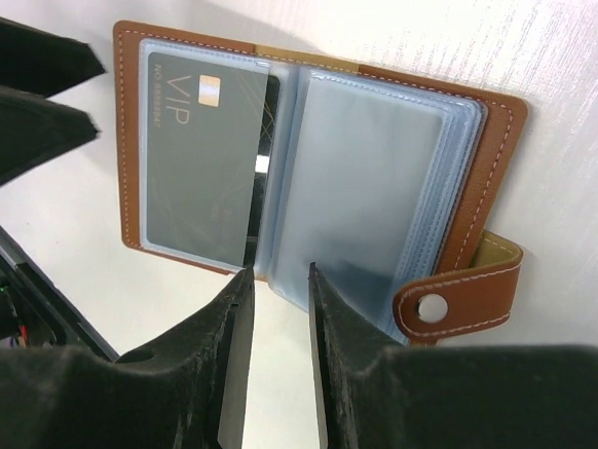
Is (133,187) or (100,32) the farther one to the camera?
(100,32)

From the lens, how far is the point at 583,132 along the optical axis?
0.368 feet

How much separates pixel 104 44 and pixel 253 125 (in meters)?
0.149

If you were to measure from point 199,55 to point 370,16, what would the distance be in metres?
0.063

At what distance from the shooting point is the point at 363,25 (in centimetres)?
14.3

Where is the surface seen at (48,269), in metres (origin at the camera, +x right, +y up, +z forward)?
(-0.238, -0.043, 0.378)

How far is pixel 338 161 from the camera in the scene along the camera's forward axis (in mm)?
144

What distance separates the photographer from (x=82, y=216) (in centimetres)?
30.9

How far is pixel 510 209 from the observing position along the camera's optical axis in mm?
128

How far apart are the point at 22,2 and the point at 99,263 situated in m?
0.197

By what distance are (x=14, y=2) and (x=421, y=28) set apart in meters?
0.315

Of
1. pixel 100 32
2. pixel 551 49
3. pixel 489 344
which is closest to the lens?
pixel 551 49

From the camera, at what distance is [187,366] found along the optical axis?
6.6cm

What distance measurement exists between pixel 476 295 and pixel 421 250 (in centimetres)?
2.2

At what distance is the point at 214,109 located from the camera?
0.513ft

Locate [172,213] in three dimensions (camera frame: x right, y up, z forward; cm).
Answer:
(-5.7, 0.5, 18.1)

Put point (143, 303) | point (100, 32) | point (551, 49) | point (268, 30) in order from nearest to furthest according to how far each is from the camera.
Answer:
point (551, 49)
point (268, 30)
point (100, 32)
point (143, 303)

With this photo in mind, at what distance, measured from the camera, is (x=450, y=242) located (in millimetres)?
133

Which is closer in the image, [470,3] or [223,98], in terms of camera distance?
[470,3]

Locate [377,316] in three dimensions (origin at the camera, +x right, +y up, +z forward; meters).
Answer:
(0.030, -0.035, 0.153)

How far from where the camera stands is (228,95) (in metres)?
0.152

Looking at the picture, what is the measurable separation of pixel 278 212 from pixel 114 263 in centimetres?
18.5

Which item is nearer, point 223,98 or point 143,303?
point 223,98
